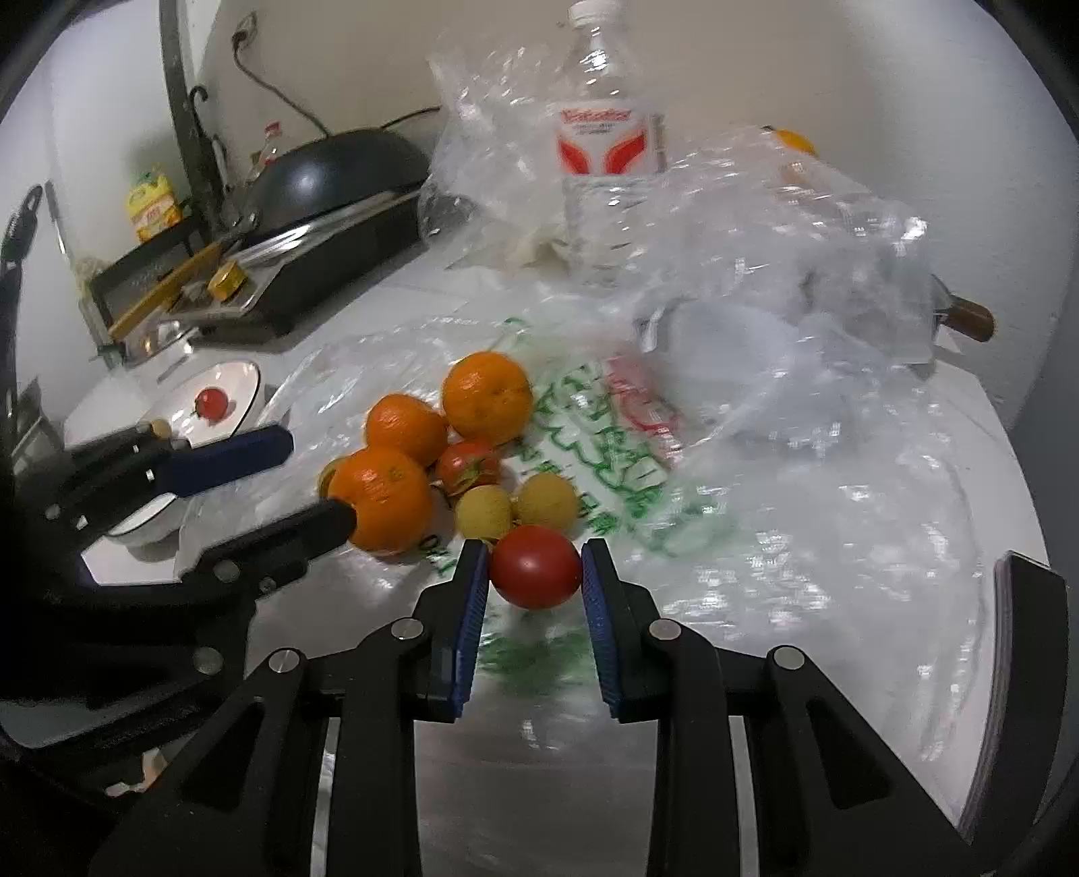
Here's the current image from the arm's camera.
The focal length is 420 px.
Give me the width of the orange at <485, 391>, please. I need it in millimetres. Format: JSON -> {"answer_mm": 40}
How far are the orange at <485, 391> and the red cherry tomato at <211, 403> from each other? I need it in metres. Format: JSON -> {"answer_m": 0.230}
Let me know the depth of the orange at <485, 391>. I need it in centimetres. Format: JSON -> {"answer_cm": 18.2}
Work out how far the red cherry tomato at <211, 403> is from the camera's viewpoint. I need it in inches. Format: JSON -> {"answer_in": 9.6}
